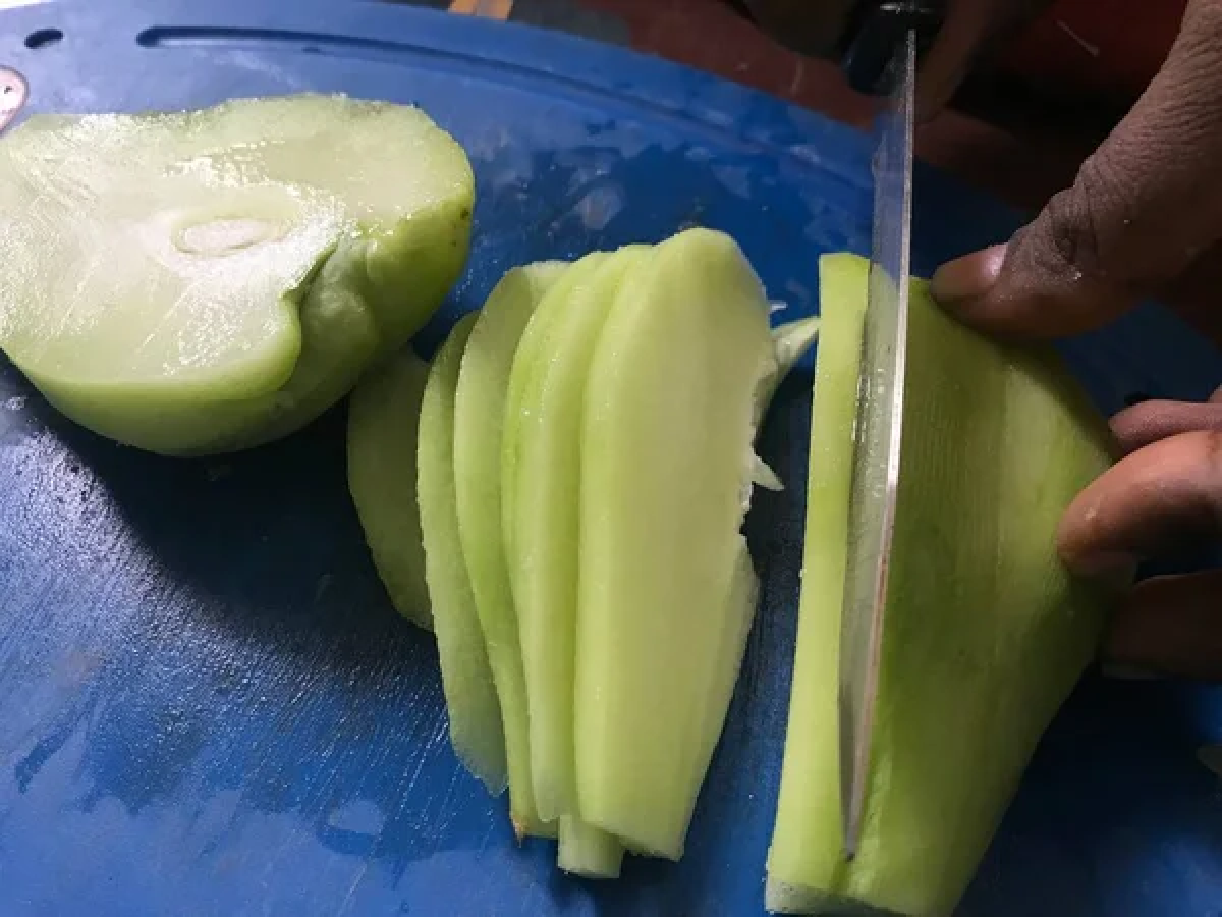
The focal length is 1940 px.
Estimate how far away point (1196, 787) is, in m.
0.32
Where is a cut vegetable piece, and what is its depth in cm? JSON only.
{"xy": [660, 530], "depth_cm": 30.9}
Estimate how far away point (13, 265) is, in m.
0.34
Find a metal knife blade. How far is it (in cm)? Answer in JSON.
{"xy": [876, 439], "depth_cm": 30.5}
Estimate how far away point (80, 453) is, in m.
0.35
